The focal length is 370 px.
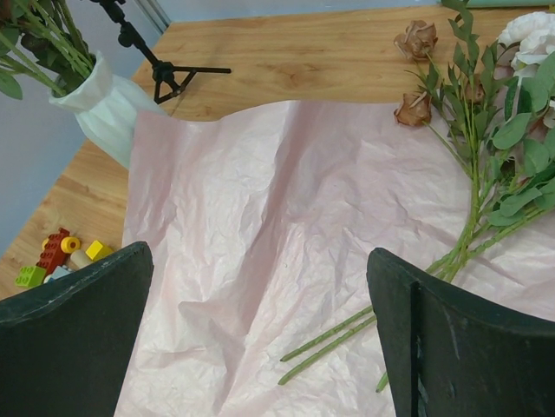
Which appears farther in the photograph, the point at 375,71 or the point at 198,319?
the point at 375,71

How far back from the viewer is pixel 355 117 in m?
0.481

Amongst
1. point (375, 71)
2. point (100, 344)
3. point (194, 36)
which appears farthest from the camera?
point (194, 36)

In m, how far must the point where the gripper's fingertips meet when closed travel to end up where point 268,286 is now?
0.284

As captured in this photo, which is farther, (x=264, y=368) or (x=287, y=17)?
(x=287, y=17)

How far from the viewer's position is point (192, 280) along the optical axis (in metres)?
0.403

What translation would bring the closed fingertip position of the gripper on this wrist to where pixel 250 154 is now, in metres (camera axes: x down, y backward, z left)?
(-0.076, -0.253, 0.022)

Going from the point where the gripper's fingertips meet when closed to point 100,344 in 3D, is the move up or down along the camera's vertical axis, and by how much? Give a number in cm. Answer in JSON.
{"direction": "down", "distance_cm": 2.1}

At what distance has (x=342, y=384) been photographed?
0.354m

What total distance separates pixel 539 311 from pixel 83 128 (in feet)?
1.495

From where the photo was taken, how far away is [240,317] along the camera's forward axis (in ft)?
1.344

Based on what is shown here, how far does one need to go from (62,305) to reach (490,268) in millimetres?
366

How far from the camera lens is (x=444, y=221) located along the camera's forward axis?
39.2 centimetres

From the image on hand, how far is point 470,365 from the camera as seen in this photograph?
70 mm

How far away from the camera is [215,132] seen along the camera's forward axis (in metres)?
0.411

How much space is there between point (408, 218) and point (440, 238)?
1.53 inches

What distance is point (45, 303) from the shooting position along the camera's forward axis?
0.278 feet

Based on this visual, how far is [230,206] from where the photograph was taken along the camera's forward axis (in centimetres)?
40.3

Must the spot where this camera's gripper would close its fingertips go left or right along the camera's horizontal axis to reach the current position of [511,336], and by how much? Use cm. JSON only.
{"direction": "right", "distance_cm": 4.5}

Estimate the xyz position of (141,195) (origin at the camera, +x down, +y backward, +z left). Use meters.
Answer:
(-0.014, -0.394, 0.145)

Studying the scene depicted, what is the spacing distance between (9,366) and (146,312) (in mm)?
361

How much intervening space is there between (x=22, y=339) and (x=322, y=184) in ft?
1.307

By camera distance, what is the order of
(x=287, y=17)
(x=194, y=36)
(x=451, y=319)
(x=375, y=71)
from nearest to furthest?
1. (x=451, y=319)
2. (x=375, y=71)
3. (x=287, y=17)
4. (x=194, y=36)

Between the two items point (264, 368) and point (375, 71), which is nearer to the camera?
point (264, 368)

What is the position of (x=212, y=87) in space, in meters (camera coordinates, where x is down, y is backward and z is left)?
(-0.223, -0.682, 0.121)

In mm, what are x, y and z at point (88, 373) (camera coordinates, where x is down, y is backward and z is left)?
(44, -99, 51)

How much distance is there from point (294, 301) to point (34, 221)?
1.876 ft
